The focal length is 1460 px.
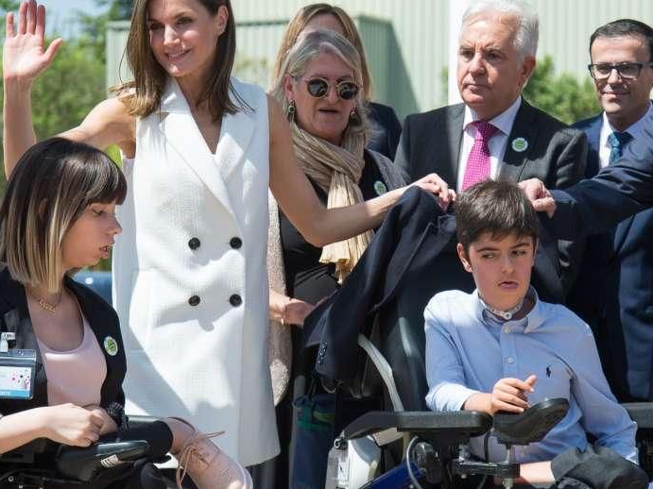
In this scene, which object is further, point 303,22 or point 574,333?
point 303,22

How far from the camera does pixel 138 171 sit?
371 cm

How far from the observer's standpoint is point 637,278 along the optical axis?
4234 mm

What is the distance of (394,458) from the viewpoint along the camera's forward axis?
3.67 m

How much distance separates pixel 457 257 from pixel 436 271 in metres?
0.08

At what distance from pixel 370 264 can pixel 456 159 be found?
2.27 feet

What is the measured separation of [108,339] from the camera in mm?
3394

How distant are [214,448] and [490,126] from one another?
1.36 meters

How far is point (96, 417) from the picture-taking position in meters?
3.07

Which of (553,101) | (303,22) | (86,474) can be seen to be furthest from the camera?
(553,101)

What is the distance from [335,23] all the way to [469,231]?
153 cm

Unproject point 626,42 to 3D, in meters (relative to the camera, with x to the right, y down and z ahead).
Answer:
(1.04, -0.70, 5.04)

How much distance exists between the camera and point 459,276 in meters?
3.88

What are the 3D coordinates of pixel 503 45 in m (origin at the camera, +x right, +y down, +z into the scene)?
(0.50, -0.57, 4.15)

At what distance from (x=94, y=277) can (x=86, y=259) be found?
6501mm

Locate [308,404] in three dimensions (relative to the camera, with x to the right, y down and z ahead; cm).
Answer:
(-5, 42, 389)

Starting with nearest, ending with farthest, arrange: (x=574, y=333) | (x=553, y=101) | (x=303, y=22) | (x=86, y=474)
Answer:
(x=86, y=474) < (x=574, y=333) < (x=303, y=22) < (x=553, y=101)

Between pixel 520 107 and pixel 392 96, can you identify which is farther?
pixel 392 96

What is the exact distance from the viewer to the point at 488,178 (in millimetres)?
4071

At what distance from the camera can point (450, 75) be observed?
5224mm

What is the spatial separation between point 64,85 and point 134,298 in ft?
135

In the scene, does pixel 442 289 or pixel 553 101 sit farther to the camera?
pixel 553 101

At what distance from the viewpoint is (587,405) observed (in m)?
3.61
